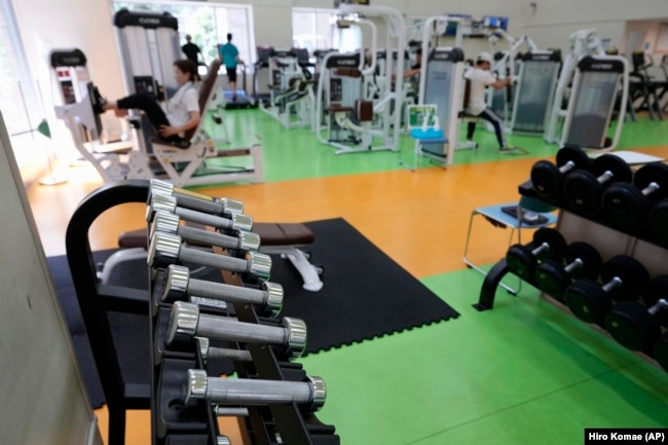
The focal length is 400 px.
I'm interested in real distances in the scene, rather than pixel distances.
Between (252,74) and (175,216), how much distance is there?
1179 cm

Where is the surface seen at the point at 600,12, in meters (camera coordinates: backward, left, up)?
(-11.34, -7.49, 5.89)

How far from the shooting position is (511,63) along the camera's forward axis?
7340mm

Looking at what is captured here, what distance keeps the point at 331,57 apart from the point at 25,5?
4025 millimetres

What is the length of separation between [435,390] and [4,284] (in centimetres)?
172

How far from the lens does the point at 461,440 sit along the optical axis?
1.66 meters

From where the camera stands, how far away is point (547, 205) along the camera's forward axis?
2.48 metres

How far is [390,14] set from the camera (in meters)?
5.63

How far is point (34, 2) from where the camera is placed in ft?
16.8

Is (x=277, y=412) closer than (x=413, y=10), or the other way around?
(x=277, y=412)

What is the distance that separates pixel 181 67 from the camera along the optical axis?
13.1 feet

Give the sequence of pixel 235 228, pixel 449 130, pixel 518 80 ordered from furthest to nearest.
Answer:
pixel 518 80 → pixel 449 130 → pixel 235 228

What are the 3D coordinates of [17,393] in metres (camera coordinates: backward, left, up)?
(-0.83, 0.65, -0.35)

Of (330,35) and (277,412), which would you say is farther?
(330,35)

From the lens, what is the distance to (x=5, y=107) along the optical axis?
459 centimetres

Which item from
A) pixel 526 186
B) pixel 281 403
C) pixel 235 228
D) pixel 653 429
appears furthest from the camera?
pixel 526 186

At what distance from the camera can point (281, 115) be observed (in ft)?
29.5

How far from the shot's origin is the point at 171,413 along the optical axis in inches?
20.9

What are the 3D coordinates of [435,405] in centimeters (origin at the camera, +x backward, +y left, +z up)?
(-183, -46, -83)

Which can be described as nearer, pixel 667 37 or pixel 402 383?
pixel 402 383

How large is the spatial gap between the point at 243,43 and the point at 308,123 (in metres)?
4.56

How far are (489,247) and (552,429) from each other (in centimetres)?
184

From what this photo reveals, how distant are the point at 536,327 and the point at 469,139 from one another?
538 cm
